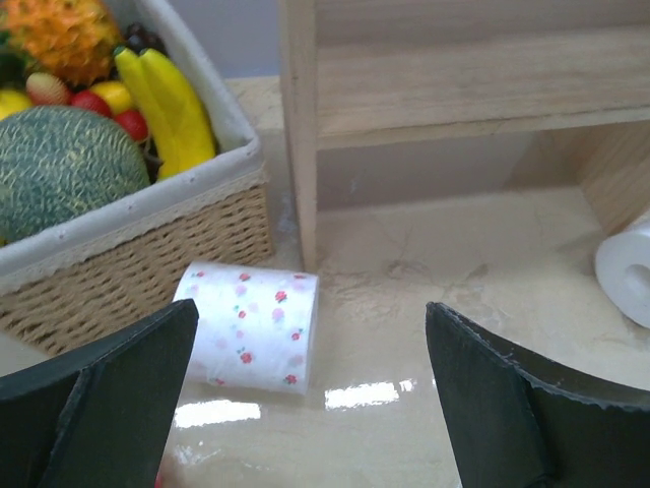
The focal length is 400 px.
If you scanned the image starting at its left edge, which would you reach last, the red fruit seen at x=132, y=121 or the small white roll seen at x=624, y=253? the small white roll
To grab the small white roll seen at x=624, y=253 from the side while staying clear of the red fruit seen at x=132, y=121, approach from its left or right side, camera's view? right
